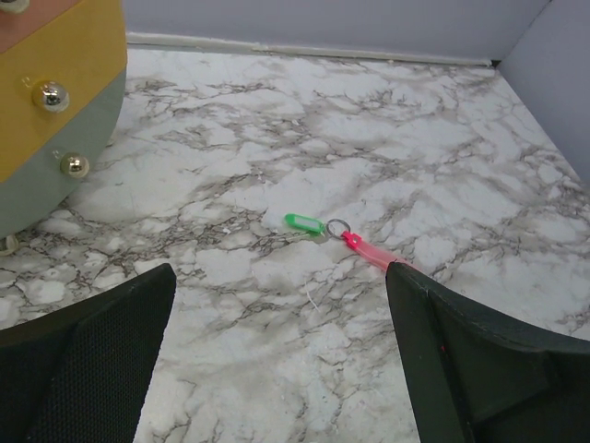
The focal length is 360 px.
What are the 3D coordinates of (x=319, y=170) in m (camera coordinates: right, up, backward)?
(0.028, 0.074, -0.481)

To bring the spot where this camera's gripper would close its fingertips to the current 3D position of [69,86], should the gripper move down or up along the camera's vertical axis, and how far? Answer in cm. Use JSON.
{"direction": "up", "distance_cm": 13.0}

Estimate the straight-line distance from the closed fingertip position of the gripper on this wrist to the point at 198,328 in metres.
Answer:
0.224

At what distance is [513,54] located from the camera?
78.1 cm

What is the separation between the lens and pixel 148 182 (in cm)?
40.4

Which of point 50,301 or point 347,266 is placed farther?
point 347,266

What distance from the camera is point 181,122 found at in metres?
0.459

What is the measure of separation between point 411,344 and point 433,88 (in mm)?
650

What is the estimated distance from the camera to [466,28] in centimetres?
70.2

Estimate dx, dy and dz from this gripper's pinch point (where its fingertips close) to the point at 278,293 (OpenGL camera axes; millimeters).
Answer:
(-13, -51, -231)

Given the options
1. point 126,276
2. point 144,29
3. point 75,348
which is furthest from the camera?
point 144,29

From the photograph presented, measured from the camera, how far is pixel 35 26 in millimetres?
234

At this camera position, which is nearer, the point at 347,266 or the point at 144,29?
the point at 347,266

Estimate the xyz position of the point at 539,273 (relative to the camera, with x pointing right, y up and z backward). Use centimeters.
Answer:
(33.5, -6.6, -49.7)

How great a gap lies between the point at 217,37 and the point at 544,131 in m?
0.629

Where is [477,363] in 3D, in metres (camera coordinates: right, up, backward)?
(0.039, -0.029, -0.077)

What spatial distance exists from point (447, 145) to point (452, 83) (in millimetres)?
182

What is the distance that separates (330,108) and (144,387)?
50.2 centimetres

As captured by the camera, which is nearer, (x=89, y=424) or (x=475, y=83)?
(x=89, y=424)

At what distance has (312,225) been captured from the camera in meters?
0.429

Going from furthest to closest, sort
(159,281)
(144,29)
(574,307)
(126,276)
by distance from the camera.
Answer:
(144,29)
(574,307)
(126,276)
(159,281)

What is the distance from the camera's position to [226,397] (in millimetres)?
318

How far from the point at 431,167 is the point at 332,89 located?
0.198 metres

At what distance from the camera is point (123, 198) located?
38.5cm

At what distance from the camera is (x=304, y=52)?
0.609 meters

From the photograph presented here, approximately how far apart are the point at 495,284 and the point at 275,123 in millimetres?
364

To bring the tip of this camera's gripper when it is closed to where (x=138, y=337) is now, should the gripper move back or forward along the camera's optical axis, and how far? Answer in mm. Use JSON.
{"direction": "back", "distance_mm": 36}
